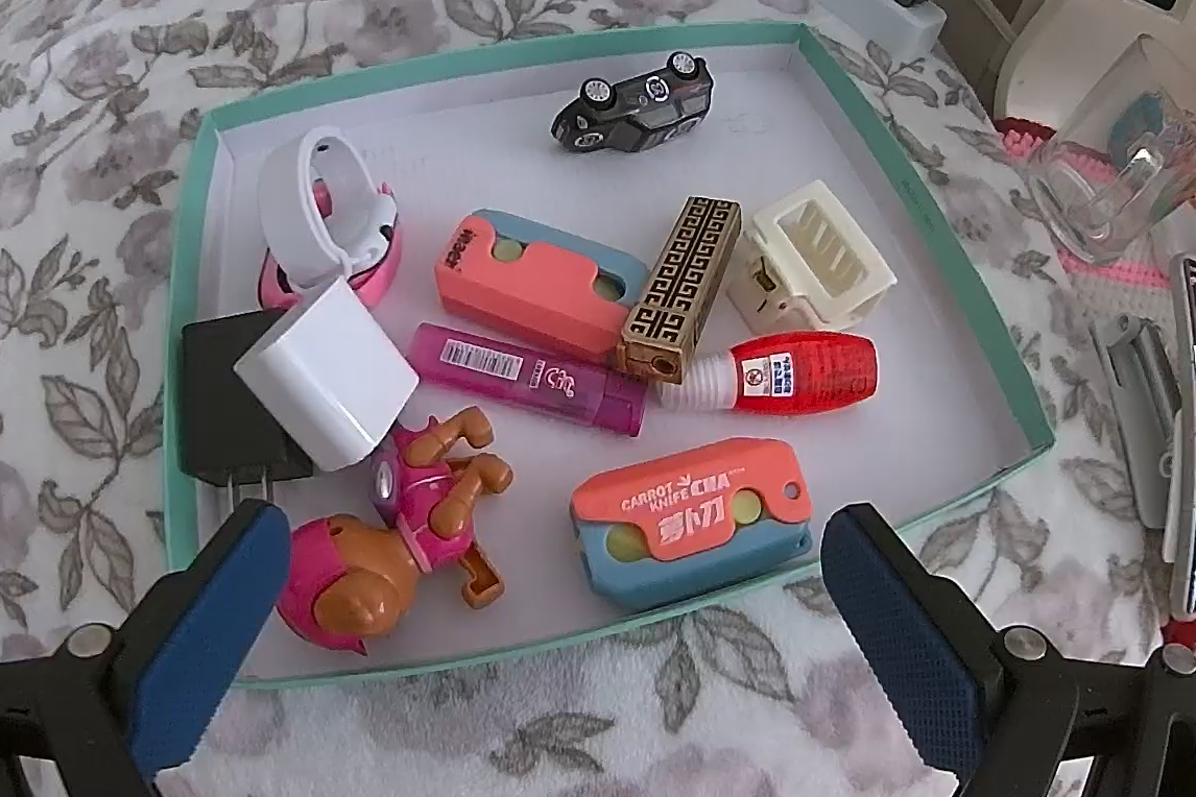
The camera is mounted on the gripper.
1. What would you say the width of the black toy car is (mm)?
31
2. Please tell me the depth of the teal-rimmed white tray as seen from the camera. Give it in mm.
227
3. Which one's further back, the white charger cube or the gold box?
gold box
4. how far is the red glue bottle at x=791, y=376 from the black toy car at x=635, y=104 in real life
Give it in mm.
123
5. Which one's nearer, the pink dog toy or the black toy car?
pink dog toy
